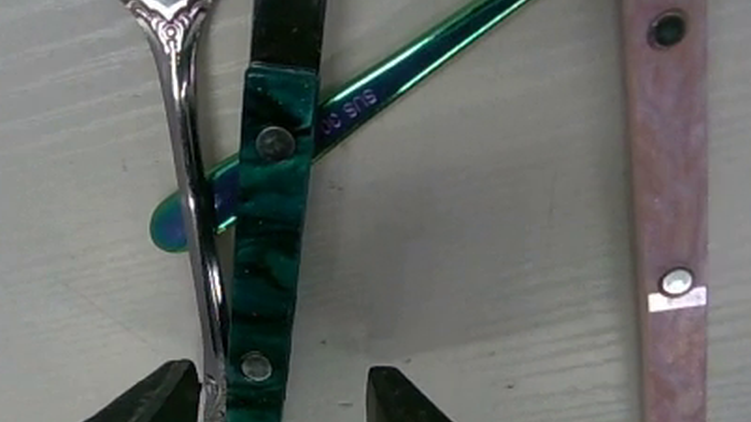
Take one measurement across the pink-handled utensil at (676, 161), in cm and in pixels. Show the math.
Real span: about 1.3 cm
Endpoints: (628, 161), (707, 161)
Apparent span = 707 - 628 = 79 px
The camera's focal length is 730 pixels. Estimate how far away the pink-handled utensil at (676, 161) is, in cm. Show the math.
Depth = focal length * real span / apparent span = 730 * 1.3 / 79 = 12.0 cm
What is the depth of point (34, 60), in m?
0.126
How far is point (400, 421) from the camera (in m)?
0.109
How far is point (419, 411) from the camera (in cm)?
11.3
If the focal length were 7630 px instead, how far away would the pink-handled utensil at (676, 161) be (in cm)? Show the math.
Depth = focal length * real span / apparent span = 7630 * 1.3 / 79 = 125.6 cm
